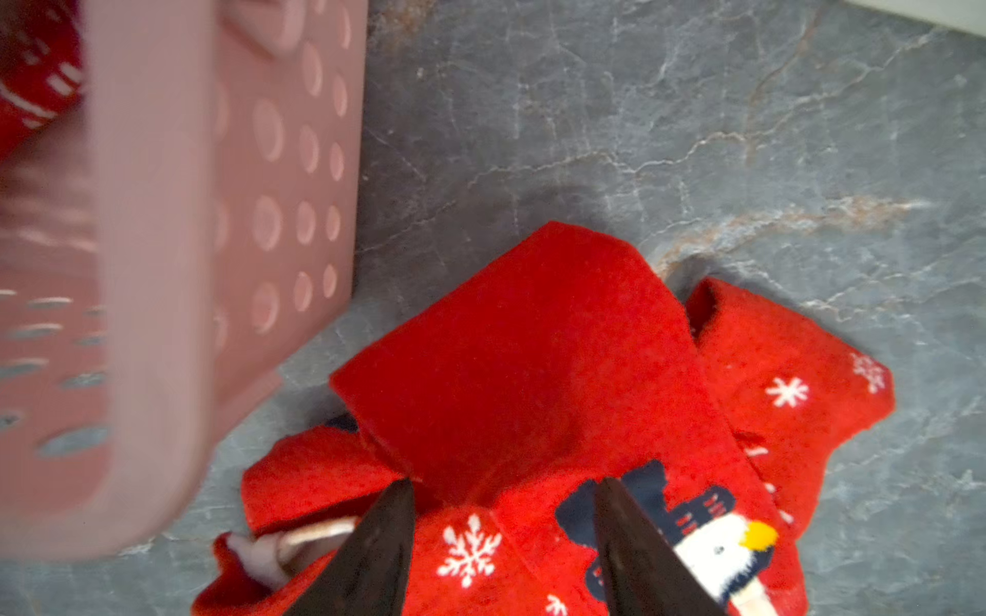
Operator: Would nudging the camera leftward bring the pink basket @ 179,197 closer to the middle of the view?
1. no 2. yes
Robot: 2
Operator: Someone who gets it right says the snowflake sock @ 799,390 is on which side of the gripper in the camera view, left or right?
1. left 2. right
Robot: 2
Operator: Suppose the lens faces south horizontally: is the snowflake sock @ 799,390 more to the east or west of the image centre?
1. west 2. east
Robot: 1
